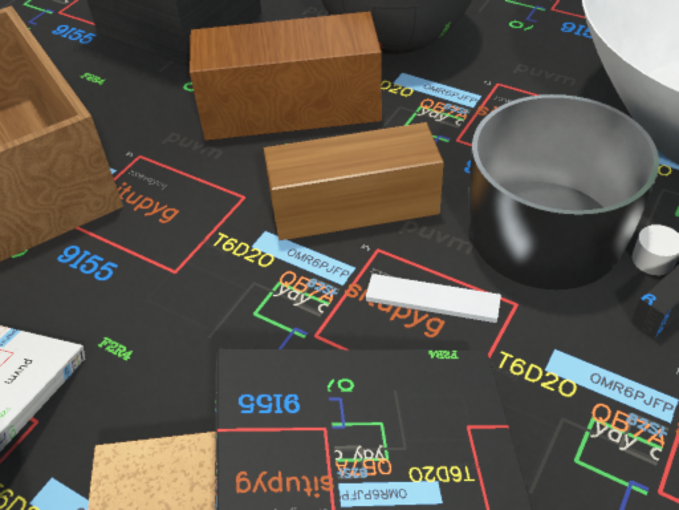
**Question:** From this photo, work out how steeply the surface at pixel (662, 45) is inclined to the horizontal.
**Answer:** Around 55 deg.

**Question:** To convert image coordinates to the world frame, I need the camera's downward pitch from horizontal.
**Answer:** Around 48 deg.

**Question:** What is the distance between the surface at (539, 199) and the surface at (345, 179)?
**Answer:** Around 5.2 inches.

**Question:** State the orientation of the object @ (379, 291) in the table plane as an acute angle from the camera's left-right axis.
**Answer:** Around 14 deg.

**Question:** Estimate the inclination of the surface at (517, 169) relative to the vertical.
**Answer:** Around 7 deg.

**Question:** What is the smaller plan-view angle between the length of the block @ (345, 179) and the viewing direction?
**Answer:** Around 82 deg.

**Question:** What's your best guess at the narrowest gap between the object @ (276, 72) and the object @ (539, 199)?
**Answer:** Around 4.0 inches.

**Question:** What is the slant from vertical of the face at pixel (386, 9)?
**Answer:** Around 3 deg.

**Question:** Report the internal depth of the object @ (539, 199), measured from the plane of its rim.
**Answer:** Around 2.6 inches.

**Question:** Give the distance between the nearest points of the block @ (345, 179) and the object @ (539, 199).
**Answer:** Around 0.7 inches.

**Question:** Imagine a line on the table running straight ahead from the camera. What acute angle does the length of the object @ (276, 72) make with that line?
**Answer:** Around 86 deg.

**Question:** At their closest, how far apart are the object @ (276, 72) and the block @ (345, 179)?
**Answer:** Around 2.5 inches.

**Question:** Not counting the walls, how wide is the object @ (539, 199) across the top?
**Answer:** Around 3.8 inches.

